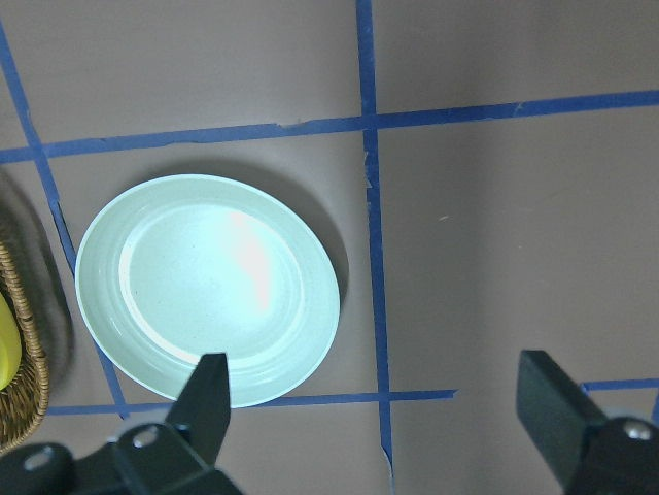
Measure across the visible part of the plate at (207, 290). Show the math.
Actual size ≈ 19.6 cm
Opposite edges: (76, 270), (339, 308)
Apparent size = √((339 − 76)² + (308 − 270)²) = 266 px
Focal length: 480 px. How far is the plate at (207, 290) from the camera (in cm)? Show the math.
Distance from the camera = focal length × actual size / apparent size = 480 × 19.6 / 266 = 35.4 cm
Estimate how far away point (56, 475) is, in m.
0.09
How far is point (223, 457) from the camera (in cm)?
45.6
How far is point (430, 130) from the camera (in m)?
0.33
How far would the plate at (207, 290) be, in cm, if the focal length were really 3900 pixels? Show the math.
Distance from the camera = focal length × actual size / apparent size = 3900 × 19.6 / 266 = 287.4 cm
